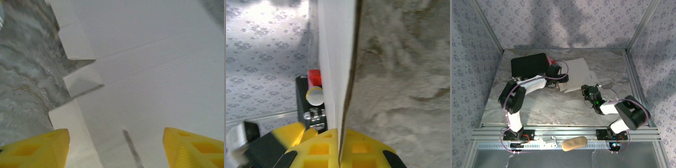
> If you measured straight from the white sheet at [150, 63] to point [125, 161] with a ruler, what would you get, in mm?
Straight line: 140mm.
> which of the white sheet at [150, 63] and point [66, 144] does the camera see from farther away
That's the white sheet at [150, 63].
> Which of the two, point [66, 161] or point [116, 43], is further from the camera?
Point [116, 43], it's more distant.
> Between point [26, 129] and point [118, 126], how much farther out is the latter, in mm?
Looks like 38mm.
> At what distance from the camera does point [125, 161] appear, in mm?
Point [125, 161] sits about 169mm away.
